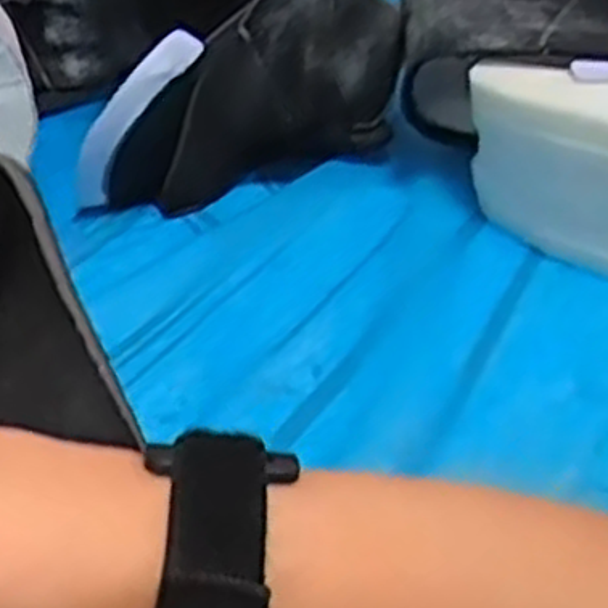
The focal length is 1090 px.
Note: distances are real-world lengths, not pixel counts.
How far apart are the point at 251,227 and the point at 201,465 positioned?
2.024 ft

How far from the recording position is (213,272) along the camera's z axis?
2.623ft

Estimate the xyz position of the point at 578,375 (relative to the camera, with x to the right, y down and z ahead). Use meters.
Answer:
(0.162, 0.043, 0.644)

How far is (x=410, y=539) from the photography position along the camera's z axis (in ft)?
0.766

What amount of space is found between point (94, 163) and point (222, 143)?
102 millimetres

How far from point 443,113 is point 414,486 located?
619 mm

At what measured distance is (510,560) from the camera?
240 mm

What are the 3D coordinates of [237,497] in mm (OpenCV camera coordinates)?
(-15, 42, 234)

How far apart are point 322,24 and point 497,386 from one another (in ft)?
1.145

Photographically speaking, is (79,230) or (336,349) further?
(79,230)

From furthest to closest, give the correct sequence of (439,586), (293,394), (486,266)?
(486,266) → (293,394) → (439,586)

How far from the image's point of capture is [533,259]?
753mm

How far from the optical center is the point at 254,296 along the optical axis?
76.7 centimetres

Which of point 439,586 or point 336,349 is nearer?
point 439,586

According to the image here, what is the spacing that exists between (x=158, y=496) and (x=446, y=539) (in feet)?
0.210

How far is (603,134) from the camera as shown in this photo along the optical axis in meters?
0.685

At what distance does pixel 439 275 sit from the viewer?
2.423ft

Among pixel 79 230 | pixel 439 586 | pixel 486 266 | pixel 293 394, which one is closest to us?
pixel 439 586

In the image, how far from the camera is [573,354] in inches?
25.79

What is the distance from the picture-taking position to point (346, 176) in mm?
906

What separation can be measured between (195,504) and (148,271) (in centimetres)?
58.5

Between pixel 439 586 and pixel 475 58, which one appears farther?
pixel 475 58

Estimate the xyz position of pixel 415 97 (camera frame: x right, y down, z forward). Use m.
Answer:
(0.086, -0.157, 0.854)
